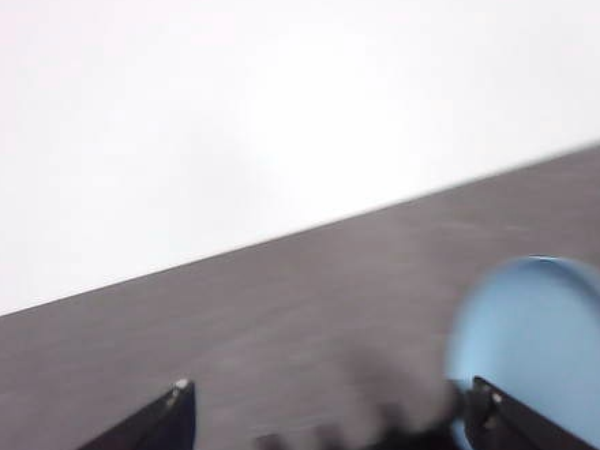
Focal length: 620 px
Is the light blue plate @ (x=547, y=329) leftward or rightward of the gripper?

With respect to the fingers, the light blue plate @ (x=547, y=329) is located on the right.

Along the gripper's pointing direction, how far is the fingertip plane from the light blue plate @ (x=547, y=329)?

Measured along the approach axis, the fingertips are short of the light blue plate @ (x=547, y=329) by 35.0 centimeters.

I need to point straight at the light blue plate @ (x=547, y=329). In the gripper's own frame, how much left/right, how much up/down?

To line the gripper up with the light blue plate @ (x=547, y=329) in its own frame, it should move 17.3 centimeters to the right and 14.6 centimeters down.

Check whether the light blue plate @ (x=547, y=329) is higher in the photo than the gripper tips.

Yes.

